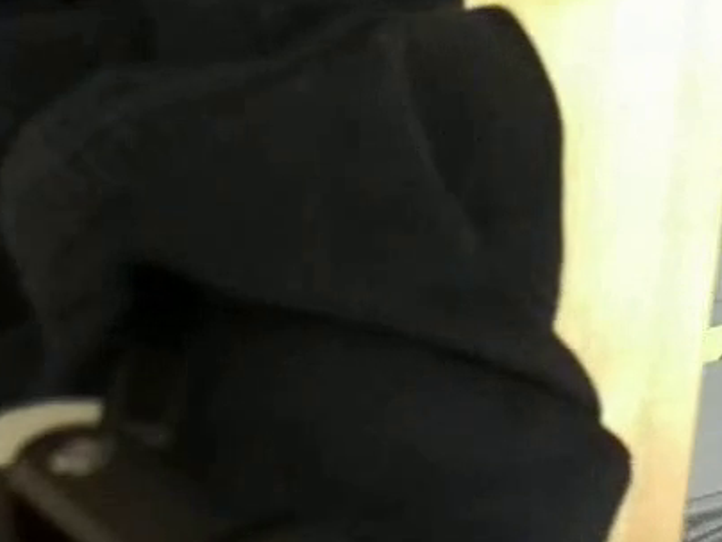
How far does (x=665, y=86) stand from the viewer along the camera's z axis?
296 mm

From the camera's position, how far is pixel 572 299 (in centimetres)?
30.7

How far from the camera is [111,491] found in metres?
0.109

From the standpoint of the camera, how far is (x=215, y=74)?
0.562 feet

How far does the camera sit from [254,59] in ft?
0.616

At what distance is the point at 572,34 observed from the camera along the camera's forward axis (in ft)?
0.917

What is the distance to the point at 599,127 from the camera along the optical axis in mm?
292

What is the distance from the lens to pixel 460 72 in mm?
191

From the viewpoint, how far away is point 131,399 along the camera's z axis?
0.127 meters
